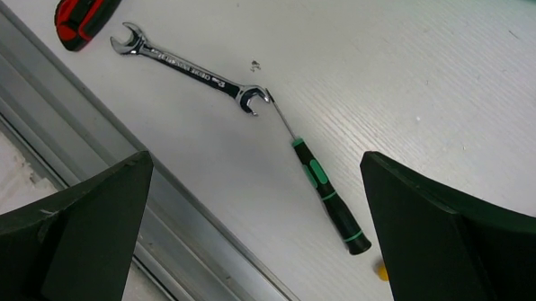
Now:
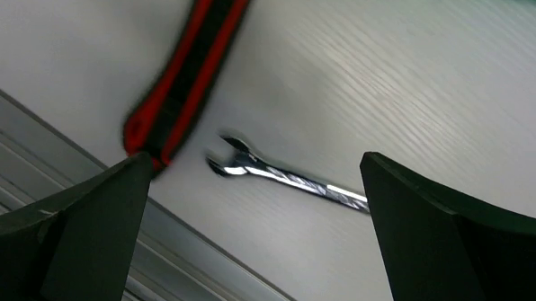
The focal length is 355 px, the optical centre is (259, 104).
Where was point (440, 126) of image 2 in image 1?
[277, 28]
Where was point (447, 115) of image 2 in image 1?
[282, 20]
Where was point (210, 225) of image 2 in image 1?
[107, 92]
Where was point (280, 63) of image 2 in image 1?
out of view
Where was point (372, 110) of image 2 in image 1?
[229, 14]
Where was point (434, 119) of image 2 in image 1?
[273, 22]
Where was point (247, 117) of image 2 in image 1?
[144, 12]
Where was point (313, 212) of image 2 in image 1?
[182, 87]
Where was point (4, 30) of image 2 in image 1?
out of view
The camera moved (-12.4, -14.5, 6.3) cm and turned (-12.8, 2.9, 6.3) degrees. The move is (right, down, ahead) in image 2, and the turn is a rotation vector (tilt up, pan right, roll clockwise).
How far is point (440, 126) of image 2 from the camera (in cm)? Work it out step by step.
Same point in image 1: (277, 28)
Lens distortion: small
Without the rotation = (277, 28) rotated by (12.8, -2.9, -6.3) degrees = (246, -61)
Parallax in x = 246 - 440 = -194 px
Pixels from centre = 246 - 259 = -13 px
Depth = (focal length × move right - pixels from centre × move ahead) / parallax = (355 × (-12.4) - (-13) × 6.3) / (-194) = (-4402 - (-81.9)) / (-194) = -4320.1 / (-194) = 22.3 cm
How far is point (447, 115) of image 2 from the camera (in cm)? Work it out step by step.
Same point in image 1: (282, 20)
Lens distortion: small
Without the rotation = (282, 20) rotated by (12.8, -2.9, -6.3) degrees = (250, -71)
Parallax in x = 250 - 447 = -197 px
Pixels from centre = 250 - 259 = -9 px
Depth = (focal length × move right - pixels from centre × move ahead) / parallax = (355 × (-12.4) - (-9) × 6.3) / (-197) = (-4402 - (-56.7)) / (-197) = -4345.3 / (-197) = 22.1 cm
